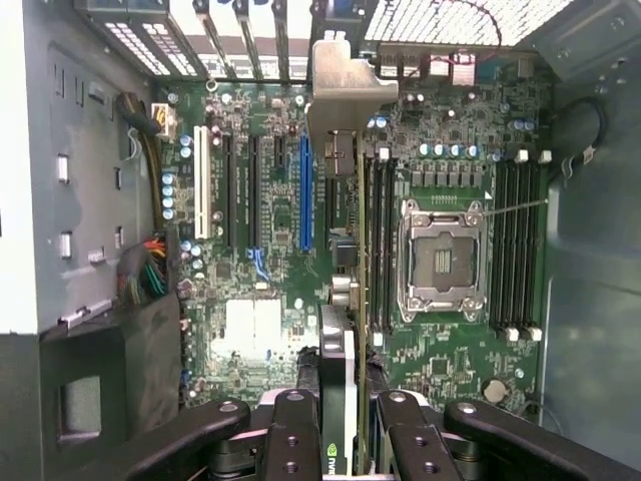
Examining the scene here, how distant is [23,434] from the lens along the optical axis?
17.7 cm

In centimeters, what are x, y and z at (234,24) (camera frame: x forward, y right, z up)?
(22.1, -4.8, 12.4)

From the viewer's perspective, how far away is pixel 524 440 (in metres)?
0.084

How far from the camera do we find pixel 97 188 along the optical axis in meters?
0.231

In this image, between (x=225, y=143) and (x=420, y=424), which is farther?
(x=225, y=143)

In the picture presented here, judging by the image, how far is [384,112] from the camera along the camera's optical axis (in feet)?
1.047

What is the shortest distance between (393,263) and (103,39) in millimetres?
253

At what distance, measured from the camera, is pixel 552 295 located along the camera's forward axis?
0.330m

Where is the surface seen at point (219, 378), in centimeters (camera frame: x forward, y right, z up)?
(32.9, -8.3, -11.1)

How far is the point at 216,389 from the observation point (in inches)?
12.98

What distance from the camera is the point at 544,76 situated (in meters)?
0.327

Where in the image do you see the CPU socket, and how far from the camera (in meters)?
(441, 264), 0.331 meters

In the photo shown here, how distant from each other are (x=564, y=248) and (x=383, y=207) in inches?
5.93

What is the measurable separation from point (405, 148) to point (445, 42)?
0.267ft

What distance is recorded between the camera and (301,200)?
0.319m

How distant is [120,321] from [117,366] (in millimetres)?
23

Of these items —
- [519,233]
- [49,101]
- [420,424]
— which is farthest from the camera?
[519,233]

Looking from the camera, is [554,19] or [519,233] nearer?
[554,19]

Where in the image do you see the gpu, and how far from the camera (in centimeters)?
[342, 372], 12.8 centimeters
